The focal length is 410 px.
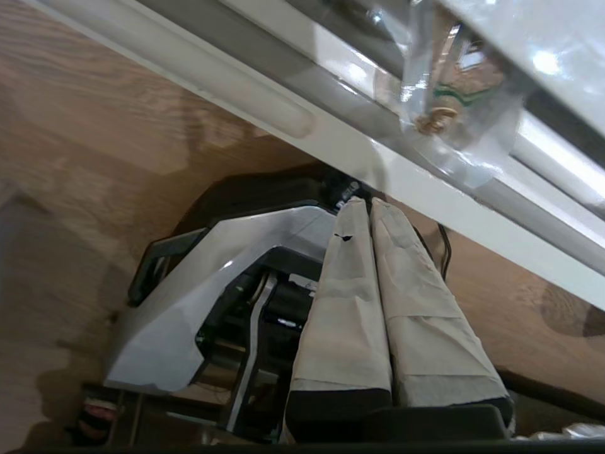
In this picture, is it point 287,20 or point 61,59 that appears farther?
point 61,59

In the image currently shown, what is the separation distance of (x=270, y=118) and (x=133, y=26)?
12.8cm

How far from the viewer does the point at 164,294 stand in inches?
28.83

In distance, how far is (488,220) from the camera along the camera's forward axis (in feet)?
1.38

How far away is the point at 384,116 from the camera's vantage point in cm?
36.1

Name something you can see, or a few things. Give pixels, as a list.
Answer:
- packet (452, 108)

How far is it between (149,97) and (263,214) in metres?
0.34

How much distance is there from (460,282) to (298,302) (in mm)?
580

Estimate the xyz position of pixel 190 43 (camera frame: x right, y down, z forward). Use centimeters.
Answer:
(-9.0, -14.9, 34.3)

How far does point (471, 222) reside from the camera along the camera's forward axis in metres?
0.42

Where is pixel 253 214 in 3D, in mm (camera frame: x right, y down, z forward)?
(-74, -19, 643)

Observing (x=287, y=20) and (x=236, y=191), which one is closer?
(x=287, y=20)

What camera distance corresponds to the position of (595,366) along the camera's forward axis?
145.4cm

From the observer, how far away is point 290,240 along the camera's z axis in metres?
0.66

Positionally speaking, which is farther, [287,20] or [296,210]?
[296,210]

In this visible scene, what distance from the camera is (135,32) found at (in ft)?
1.11

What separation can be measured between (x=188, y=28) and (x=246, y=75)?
5.6 cm

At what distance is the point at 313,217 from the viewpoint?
2.102ft
